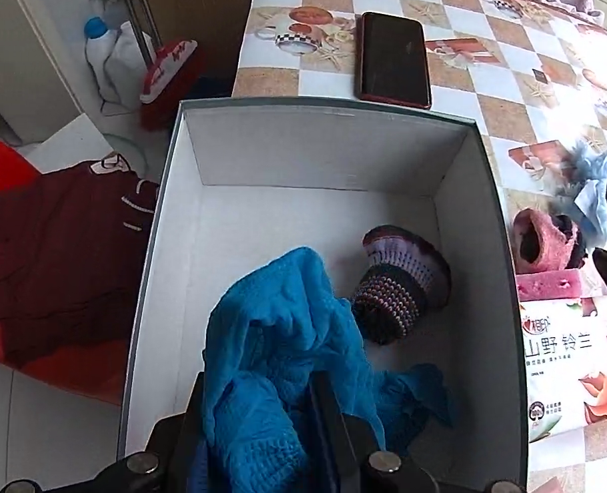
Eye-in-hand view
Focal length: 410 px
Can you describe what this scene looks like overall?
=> A gripper is reaching into an open box that holds a bunched-up cloth and a patterned knitted item. The box is by a table with a checked, food-themed covering, where a phone and several other items lie. Off to the left are some dark red fabric and a few bottles and cleaning items on the floor.
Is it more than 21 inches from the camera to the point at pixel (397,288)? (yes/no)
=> no
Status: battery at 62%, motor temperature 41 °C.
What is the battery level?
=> The battery is at 62%.
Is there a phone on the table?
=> Yes, a phone is lying on the table.
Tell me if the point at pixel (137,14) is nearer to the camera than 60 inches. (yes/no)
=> yes
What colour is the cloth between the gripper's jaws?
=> The cloth is bright blue.
